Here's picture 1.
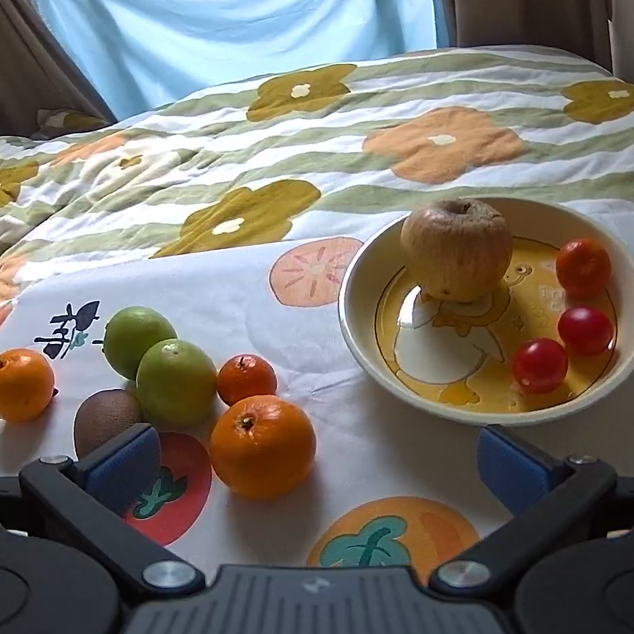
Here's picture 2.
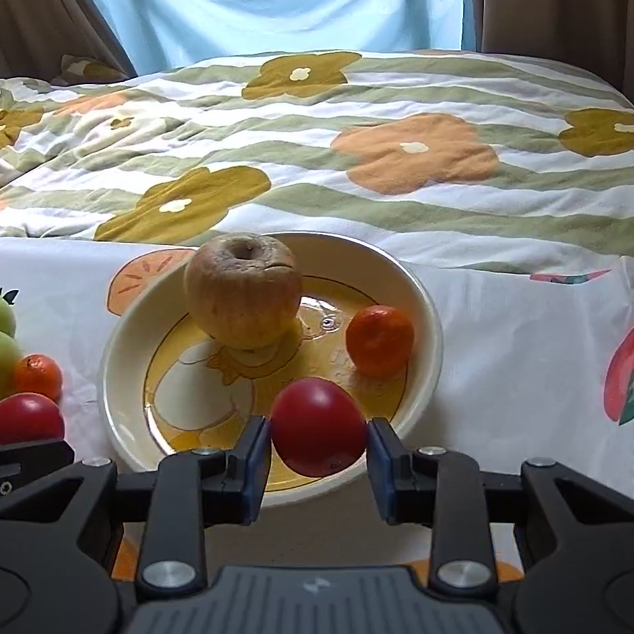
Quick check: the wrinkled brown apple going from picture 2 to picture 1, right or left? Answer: Right.
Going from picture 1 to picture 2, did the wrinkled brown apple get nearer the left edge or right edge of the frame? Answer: Left edge.
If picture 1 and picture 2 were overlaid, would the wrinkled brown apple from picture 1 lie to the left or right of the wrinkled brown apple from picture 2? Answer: Right.
